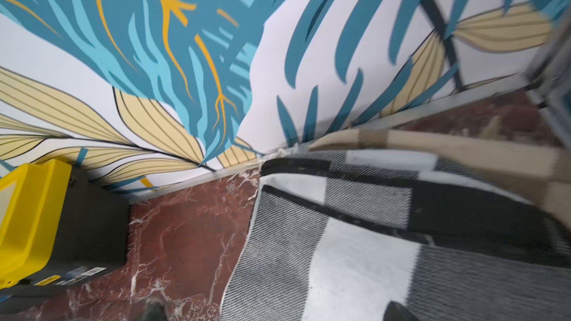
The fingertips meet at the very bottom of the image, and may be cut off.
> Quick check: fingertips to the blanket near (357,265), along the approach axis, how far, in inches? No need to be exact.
Approximately 3 inches
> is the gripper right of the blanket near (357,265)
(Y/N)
N
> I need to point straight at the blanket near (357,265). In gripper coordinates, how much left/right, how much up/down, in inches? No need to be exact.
Right 3 inches, down 2 inches
